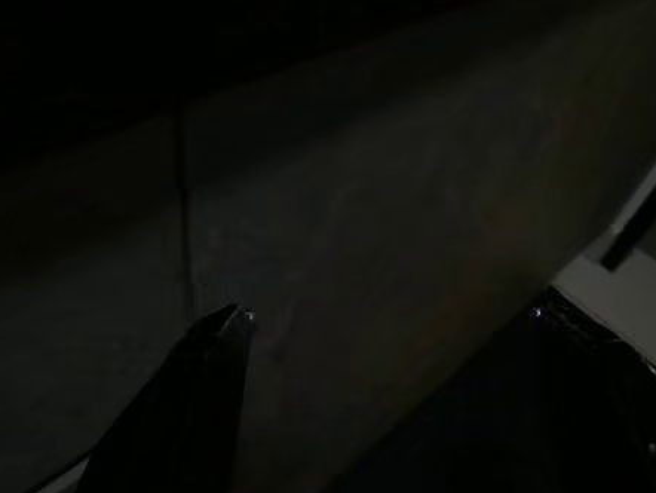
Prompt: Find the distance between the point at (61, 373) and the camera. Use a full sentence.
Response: Relative to the camera, the point at (61, 373) sits at a depth of 23.4 cm.

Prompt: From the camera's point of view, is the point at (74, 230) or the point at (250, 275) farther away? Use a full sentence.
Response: For the point at (250, 275) versus the point at (74, 230), the deeper object is the point at (250, 275).

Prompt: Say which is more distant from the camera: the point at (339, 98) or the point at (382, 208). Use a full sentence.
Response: Seen from the camera, of the point at (339, 98) and the point at (382, 208) the further one is the point at (382, 208).

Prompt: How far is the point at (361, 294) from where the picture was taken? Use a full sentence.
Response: The depth at the point at (361, 294) is 40.7 cm.

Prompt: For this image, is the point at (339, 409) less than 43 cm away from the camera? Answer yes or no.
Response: no

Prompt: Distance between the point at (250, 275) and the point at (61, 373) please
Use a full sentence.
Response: A straight line from the point at (250, 275) to the point at (61, 373) would be 9.0 cm long.

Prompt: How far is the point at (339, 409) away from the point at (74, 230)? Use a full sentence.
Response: The distance separating the point at (339, 409) and the point at (74, 230) is roughly 41.5 cm.

